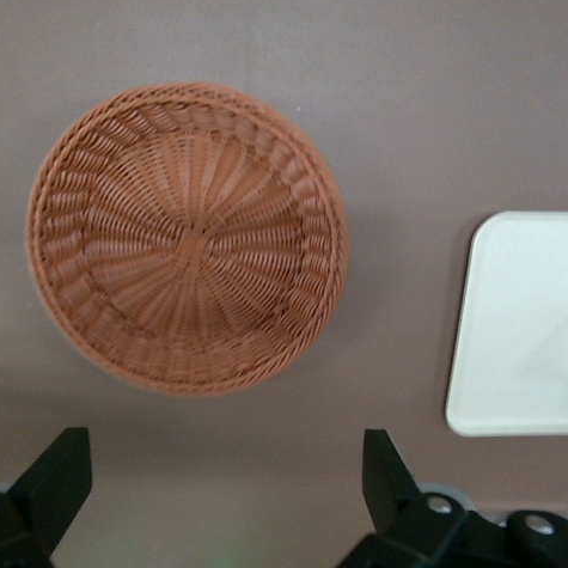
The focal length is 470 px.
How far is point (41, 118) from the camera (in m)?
0.436
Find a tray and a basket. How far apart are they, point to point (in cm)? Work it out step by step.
Tray: at (525, 329), depth ≈ 52.1 cm
Basket: at (187, 237), depth ≈ 46.1 cm
Offset across the image ≈ 38.4 cm
Depth offset = 52.1 - 46.1 = 6.0 cm
Total distance = √(offset across the image² + depth offset²) = √(38.4² + 6.0²) = 38.9 cm
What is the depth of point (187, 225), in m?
0.458
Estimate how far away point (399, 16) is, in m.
0.420
